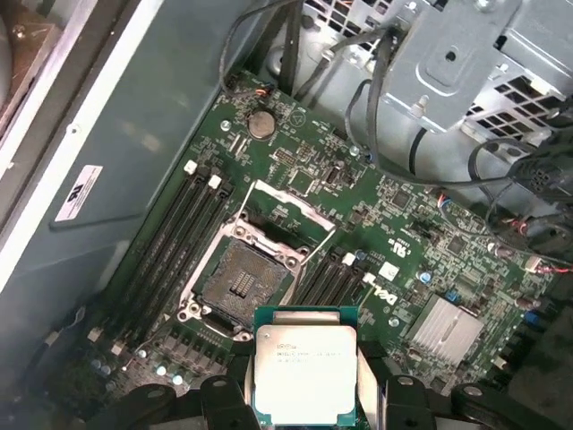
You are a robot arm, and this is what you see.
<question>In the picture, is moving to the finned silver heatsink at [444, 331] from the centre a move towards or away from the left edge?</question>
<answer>away from</answer>
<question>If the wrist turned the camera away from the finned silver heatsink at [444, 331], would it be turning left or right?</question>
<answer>left</answer>
